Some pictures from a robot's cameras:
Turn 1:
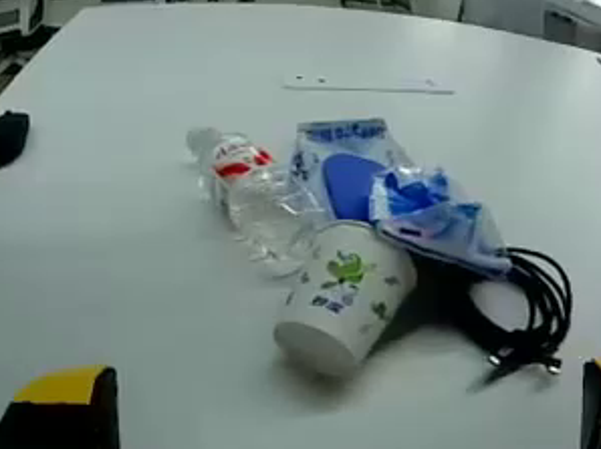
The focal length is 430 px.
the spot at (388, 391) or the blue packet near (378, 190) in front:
spot at (388, 391)
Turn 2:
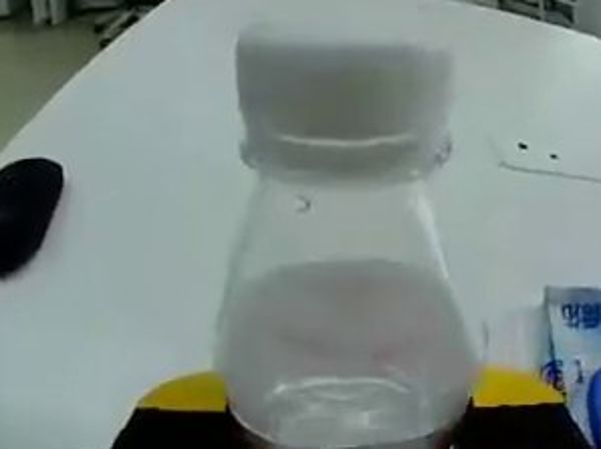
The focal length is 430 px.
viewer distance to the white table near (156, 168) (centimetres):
31.1
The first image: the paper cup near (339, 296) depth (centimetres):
23.5
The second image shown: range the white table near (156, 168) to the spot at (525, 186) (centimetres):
30.0
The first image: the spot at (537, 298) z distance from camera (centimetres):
31.0
